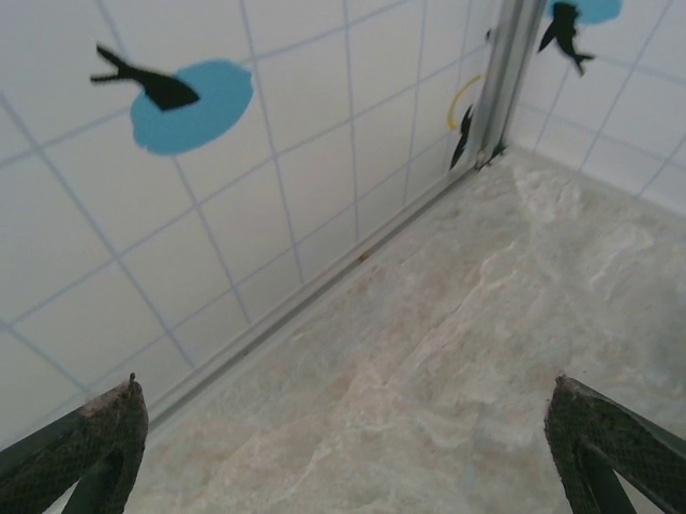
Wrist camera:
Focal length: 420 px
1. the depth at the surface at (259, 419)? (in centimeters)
32.2
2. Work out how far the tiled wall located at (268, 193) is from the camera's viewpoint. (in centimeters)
34.2
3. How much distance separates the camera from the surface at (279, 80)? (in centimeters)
29.0
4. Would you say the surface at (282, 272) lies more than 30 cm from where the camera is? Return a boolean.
True
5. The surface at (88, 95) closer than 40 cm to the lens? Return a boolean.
True
